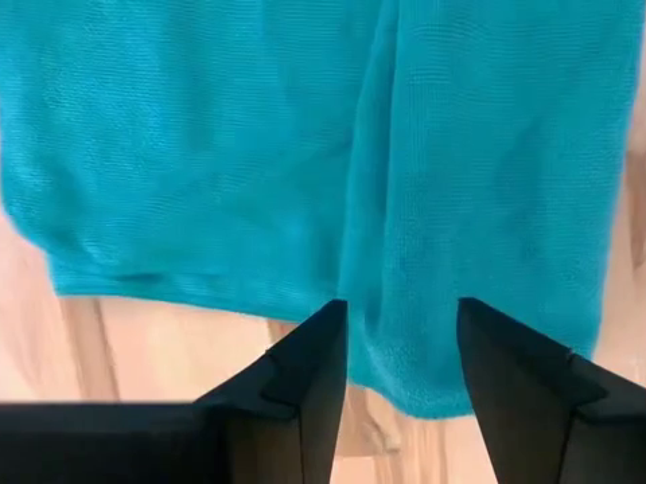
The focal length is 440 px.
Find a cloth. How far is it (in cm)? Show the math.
Location: (279, 155)
Endpoints: (6, 209), (613, 209)
Span in the image = 613 − 6 = 607 px
Actual span ≈ 22.8 cm
Depth = focal length × actual span ÷ span in the image = 440 × 22.8 ÷ 607 = 16.5 cm
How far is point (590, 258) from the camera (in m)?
0.146
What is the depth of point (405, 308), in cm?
14.8
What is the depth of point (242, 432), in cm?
3.7
